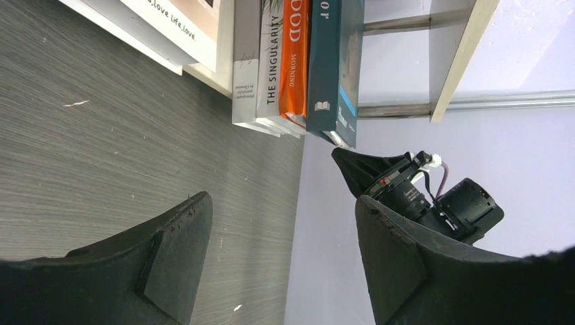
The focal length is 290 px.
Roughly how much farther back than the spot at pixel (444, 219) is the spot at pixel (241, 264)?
Approximately 0.157 m.
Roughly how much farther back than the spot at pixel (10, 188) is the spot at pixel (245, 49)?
Approximately 0.174 m.
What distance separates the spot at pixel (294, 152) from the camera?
Approximately 0.855 m.
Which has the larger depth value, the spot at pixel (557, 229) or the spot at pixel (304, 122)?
The spot at pixel (557, 229).
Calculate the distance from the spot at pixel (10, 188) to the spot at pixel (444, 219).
Approximately 0.479 m.
